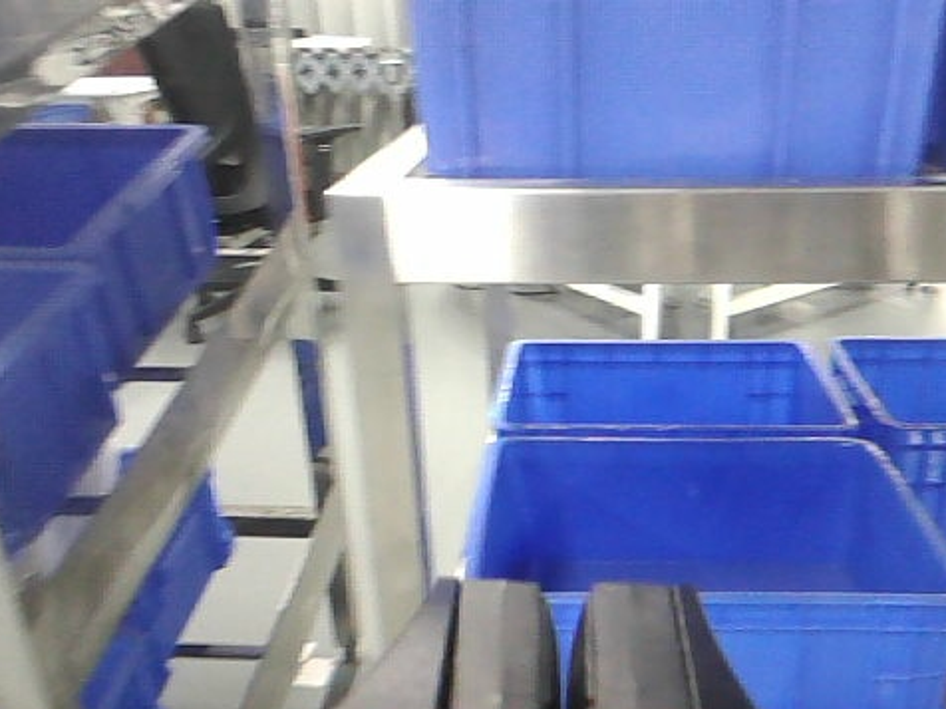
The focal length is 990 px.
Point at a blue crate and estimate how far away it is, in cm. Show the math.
Location: (708, 90)
Opposite edges: (420, 91), (929, 91)
Size in the image = 929 - 420 = 509 px
Physical size ≈ 31.8 cm
Depth = focal length * physical size / size in the image = 990 * 31.8 / 509 = 61.9 cm
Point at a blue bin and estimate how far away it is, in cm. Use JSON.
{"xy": [563, 388], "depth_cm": 139.4}
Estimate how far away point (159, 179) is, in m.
1.105
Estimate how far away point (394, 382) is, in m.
0.657
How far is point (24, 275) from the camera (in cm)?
85.7
